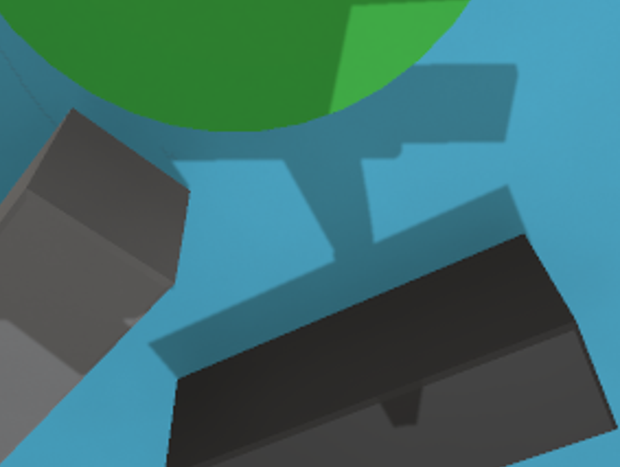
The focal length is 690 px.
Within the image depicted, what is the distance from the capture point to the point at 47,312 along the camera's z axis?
11.6cm

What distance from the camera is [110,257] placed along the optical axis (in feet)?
0.363

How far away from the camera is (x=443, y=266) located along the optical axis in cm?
15.8

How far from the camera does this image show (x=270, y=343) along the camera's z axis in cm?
16.5

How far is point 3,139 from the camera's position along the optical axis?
134mm

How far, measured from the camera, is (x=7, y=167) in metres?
0.138

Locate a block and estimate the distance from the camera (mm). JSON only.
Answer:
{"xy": [388, 400], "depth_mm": 136}
